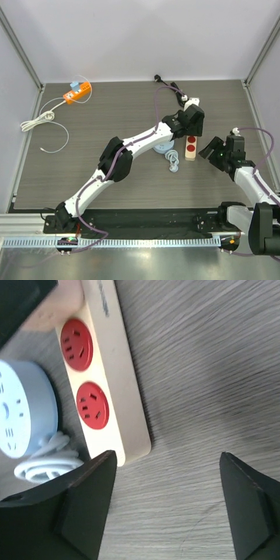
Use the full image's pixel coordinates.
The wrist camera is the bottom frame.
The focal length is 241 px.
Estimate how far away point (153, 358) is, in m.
0.181
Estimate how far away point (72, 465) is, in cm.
22.1
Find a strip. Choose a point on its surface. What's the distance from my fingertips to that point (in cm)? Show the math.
Where the fingertips would meet: at (167, 456), depth ≈ 14.9 cm
Strip: at (112, 390), depth ≈ 16.9 cm
Forward = object depth - fingertip depth = 16.9 - 14.9 = 2.0 cm
Right of the fingertips ≈ -3.9 cm
Down from the fingertips ≈ -4.4 cm
Distance = √(forward² + right² + down²) = √(2.0² + (-3.9)² + (-4.4)²) = 6.2 cm
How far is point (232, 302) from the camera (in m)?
0.145
